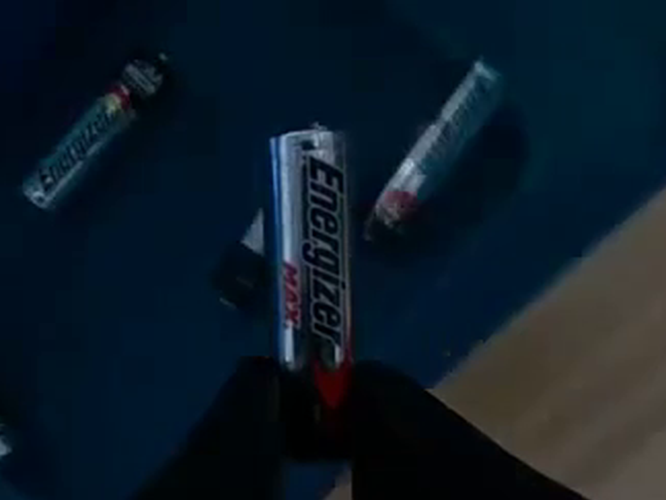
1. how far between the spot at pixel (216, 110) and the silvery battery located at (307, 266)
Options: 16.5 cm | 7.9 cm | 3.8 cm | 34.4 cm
7.9 cm
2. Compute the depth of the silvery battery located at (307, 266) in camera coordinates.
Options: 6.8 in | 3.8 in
3.8 in
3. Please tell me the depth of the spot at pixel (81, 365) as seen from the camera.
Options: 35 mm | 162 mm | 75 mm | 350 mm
162 mm
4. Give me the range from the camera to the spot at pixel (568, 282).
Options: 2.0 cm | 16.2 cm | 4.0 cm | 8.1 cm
16.2 cm
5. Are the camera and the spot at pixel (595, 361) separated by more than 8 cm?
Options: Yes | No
Yes
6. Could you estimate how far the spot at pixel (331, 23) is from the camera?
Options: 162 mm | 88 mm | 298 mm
162 mm
